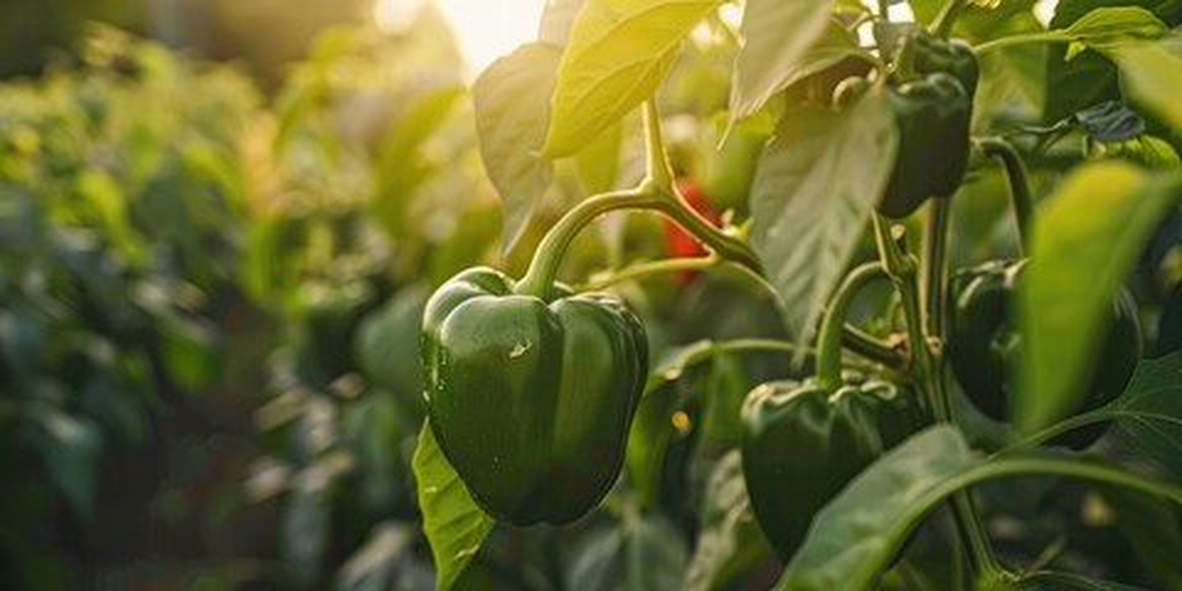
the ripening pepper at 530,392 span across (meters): 0.090
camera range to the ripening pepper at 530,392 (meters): 1.042
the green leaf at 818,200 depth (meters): 0.948
